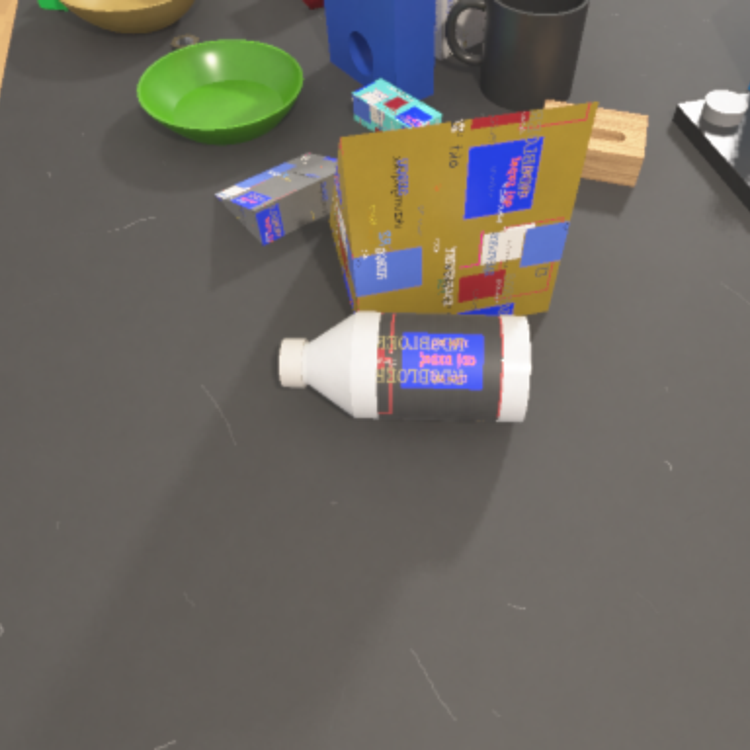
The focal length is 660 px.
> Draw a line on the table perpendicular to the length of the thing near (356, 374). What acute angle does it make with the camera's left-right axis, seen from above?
82 deg
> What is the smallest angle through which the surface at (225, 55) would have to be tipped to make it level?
56 deg
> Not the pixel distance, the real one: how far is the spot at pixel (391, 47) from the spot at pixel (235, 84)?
0.165 m
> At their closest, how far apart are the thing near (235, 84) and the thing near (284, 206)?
0.035 m
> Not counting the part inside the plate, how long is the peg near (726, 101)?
0.013 m
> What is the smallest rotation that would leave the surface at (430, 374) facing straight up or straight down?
44 deg
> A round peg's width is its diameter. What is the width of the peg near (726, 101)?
0.037 m
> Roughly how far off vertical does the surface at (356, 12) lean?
0 deg
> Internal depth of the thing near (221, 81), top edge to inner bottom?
0.028 m
